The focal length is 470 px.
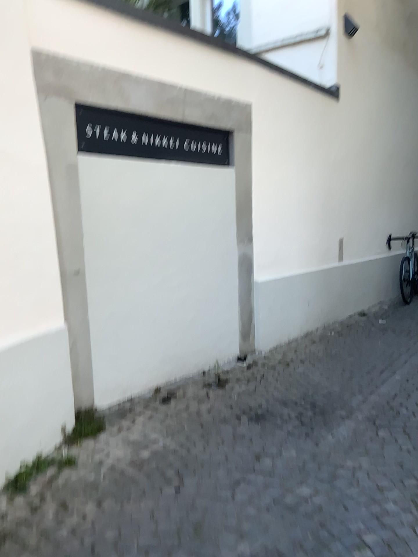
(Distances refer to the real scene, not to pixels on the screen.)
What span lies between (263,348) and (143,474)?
2181 mm

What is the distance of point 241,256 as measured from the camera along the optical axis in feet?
12.9

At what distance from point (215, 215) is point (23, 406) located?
2047mm

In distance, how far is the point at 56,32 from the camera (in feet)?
8.38

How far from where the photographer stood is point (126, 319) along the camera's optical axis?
10.1 ft

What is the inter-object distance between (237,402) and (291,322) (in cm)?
173

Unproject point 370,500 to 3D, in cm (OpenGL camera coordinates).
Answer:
(68, -96, -196)

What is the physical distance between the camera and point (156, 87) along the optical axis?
3.14 metres

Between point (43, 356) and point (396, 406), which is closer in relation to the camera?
point (43, 356)

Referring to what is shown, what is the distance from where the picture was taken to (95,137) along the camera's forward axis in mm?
2822

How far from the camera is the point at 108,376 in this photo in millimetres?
2994

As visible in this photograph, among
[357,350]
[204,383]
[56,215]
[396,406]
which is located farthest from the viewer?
[357,350]

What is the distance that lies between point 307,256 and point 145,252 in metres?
2.19

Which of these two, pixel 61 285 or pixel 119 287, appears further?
pixel 119 287

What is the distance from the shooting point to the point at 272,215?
4.23 metres

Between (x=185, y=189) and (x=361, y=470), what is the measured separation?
7.09ft

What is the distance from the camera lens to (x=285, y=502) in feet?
6.44

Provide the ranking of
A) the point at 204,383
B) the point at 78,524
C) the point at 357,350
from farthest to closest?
the point at 357,350, the point at 204,383, the point at 78,524

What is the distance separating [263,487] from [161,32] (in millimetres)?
2845

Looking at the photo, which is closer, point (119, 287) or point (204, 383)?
point (119, 287)

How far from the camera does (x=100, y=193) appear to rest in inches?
113

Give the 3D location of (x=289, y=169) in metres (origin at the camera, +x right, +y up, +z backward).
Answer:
(0.78, 0.98, -4.45)

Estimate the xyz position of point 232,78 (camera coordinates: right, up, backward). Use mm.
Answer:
(199, 1555, -3723)
